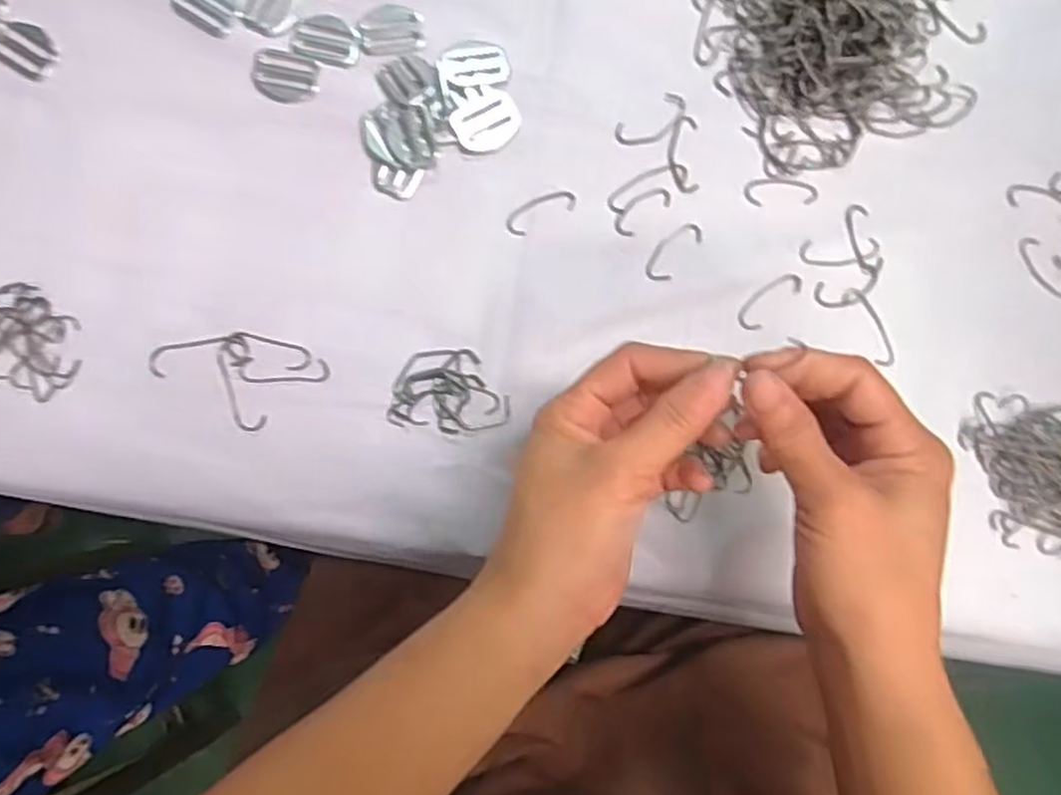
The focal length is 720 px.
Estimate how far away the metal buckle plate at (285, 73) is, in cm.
36.3
